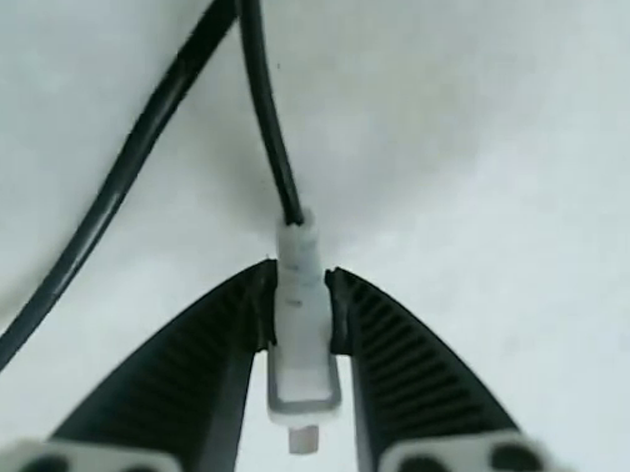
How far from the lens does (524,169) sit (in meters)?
0.13

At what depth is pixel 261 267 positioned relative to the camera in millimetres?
126

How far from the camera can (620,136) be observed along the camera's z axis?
126 millimetres

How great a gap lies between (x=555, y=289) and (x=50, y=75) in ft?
0.41

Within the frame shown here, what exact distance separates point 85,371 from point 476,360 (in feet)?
0.33

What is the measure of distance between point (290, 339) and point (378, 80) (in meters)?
0.06

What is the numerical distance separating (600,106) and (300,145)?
6.5 centimetres

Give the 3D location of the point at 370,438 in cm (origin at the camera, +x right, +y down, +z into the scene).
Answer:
(0.8, 3.0, 8.5)

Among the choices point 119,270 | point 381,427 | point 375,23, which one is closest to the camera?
point 381,427

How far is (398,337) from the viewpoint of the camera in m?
0.11

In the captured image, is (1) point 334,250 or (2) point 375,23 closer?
(2) point 375,23

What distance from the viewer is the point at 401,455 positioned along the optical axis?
0.256 feet

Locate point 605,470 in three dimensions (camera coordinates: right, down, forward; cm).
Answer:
(9.2, 7.4, 18.6)

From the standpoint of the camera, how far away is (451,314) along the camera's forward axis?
0.15 m

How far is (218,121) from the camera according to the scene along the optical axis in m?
0.11

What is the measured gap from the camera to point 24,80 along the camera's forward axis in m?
0.10

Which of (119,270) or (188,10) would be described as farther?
(119,270)
